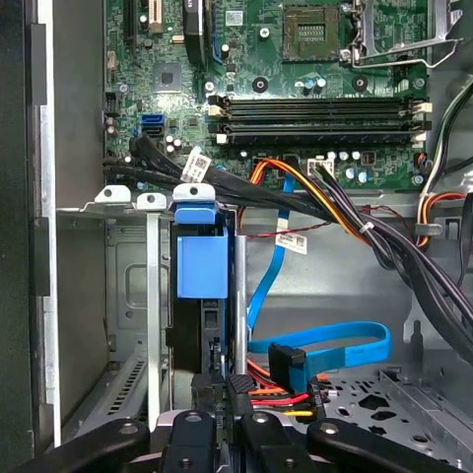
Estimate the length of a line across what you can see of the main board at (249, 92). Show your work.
True size ≈ 24.5 cm
Edge pixels: (106, 89), (426, 96)
Apparent size = √((426 - 106)² + (96 - 89)²) = 320 px
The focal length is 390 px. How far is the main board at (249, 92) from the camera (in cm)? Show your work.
Distance from the camera = focal length · true size / apparent size = 390 · 24.5 / 320 = 29.9 cm
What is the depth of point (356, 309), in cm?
31.9
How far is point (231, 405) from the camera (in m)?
0.129
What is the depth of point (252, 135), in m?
0.283
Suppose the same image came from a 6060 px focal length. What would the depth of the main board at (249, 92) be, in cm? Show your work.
Distance from the camera = focal length · true size / apparent size = 6060 · 24.5 / 320 = 464.0 cm
